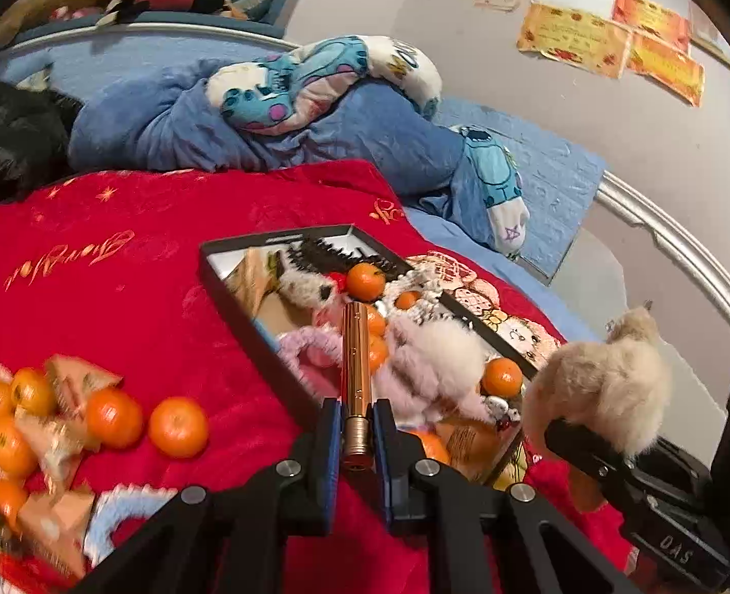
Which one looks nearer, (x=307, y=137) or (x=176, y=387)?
(x=176, y=387)

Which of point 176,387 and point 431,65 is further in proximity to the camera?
point 431,65

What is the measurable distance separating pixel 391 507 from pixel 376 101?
2.310 ft

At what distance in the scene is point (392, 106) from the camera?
58.9 centimetres

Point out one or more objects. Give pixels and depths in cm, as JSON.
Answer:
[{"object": "black shallow box", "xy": [231, 302], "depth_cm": 23.1}, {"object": "red blanket", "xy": [139, 261], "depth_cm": 27.9}, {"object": "rose-gold lipstick tube", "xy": [356, 368], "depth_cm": 12.9}, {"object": "cartoon plush", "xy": [302, 88], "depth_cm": 54.9}, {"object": "crumpled blue duvet", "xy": [262, 144], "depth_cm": 60.3}]

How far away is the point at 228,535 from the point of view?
0.183 feet

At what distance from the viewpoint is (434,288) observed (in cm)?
28.9

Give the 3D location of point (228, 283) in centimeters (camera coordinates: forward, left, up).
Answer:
(25.5, 11.9, 1.4)

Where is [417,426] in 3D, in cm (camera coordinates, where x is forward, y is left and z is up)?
(21.0, -3.9, -9.3)

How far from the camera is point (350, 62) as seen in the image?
0.521 m

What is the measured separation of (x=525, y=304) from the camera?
0.441 m

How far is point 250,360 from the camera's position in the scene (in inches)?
9.08

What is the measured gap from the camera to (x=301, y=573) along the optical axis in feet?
0.368

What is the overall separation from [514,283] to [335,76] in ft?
1.818

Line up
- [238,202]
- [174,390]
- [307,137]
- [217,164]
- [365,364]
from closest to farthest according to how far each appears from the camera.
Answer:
[365,364] < [174,390] < [238,202] < [217,164] < [307,137]

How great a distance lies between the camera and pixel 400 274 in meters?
0.338

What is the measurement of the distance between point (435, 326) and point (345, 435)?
0.120m

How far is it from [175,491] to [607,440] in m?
0.226
